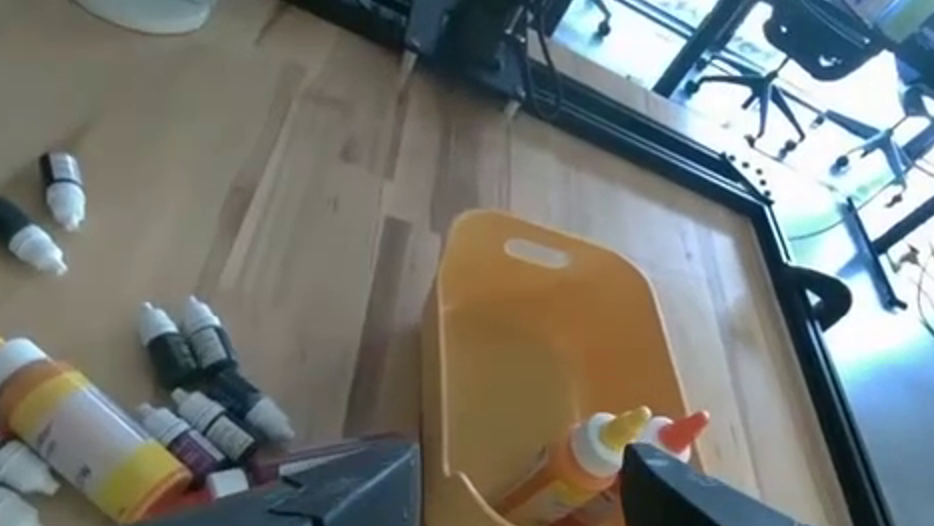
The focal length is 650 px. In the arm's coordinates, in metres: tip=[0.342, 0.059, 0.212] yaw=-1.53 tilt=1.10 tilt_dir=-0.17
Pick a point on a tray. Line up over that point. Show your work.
Tray: pixel (549, 377)
Going straight down, the gripper lands: below the image
Gap right in the image ≈ 0.137 m
Gap up in the image ≈ 0.220 m
Image right, in the arm's axes = (cos(yaw), sin(yaw)) = (cos(-1.53), sin(-1.53)) = (0.041, -0.999)
Image up, in the arm's axes = (-sin(yaw), cos(yaw)) = (0.999, 0.041)
Move = gap right × image right + gap up × image up = 0.137 × (0.041, -0.999) + 0.220 × (0.999, 0.041) = (0.225, -0.128) m
New position = tip + move = (0.342, 0.059) + (0.225, -0.128) = (0.567, -0.069) m
Length of the move = √(0.225² + (-0.128)²) = 0.259 m
Already lined up (within 0.02 m)? 0.259 ≥ 0.02, so no
